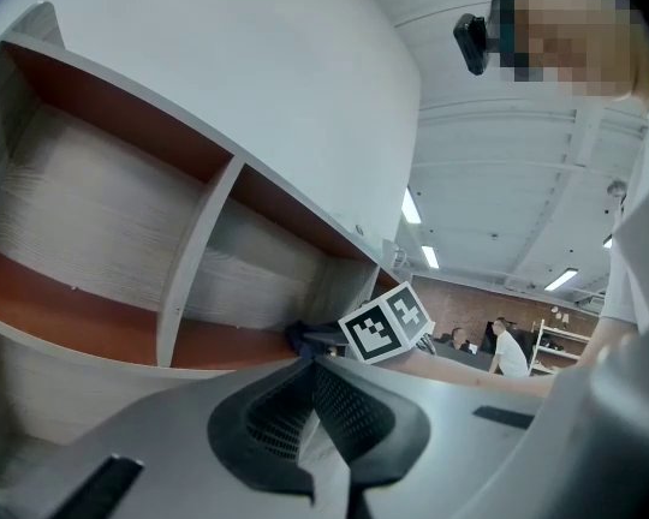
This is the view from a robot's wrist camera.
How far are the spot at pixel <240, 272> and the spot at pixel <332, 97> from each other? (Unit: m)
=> about 0.477 meters
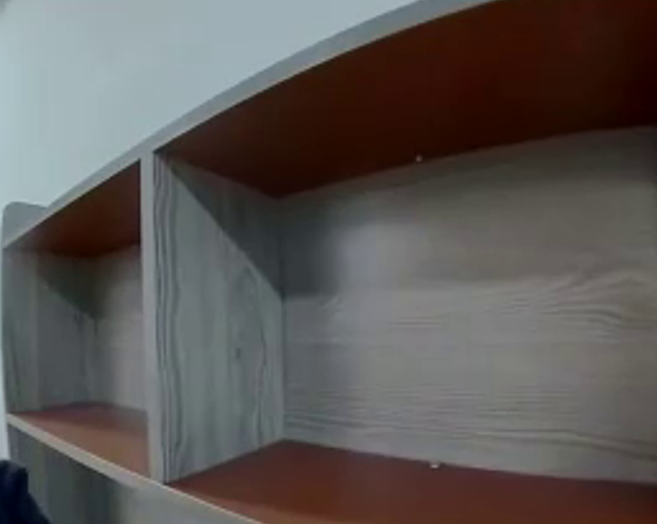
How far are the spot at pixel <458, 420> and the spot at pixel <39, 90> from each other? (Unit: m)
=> about 0.897 meters
